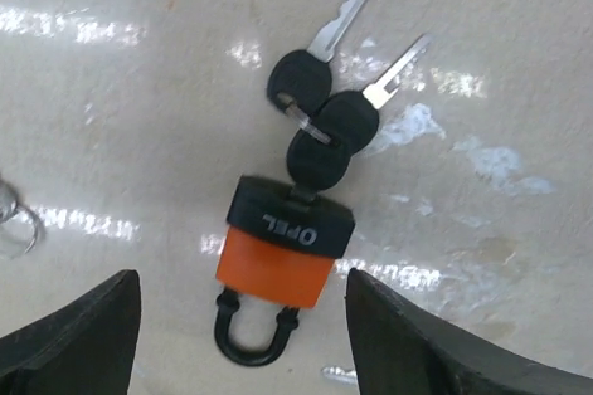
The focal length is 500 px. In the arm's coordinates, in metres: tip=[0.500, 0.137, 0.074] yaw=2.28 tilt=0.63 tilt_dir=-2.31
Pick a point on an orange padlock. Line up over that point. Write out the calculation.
Orange padlock: at (273, 261)
Spot straight below the gripper: (251, 245)
Error right in the image ~ 0.008 m
Error up in the image ~ -0.007 m
Image right, in the arm's axes = (cos(yaw), sin(yaw)) = (cos(2.28), sin(2.28)) = (-0.651, 0.759)
Image up, in the arm's axes = (-sin(yaw), cos(yaw)) = (-0.759, -0.651)
Move = error right * image right + error up * image up = 0.008 * (-0.651, 0.759) + (-0.007) * (-0.759, -0.651) = (0.000, 0.011) m
New position = tip + move = (0.500, 0.137) + (0.000, 0.011) = (0.500, 0.148) m
Distance to move = sqrt(0.000**2 + 0.011**2) = 0.011 m
Lined up to begin with (within 0.02 m)? 0.011 < 0.02, so yes
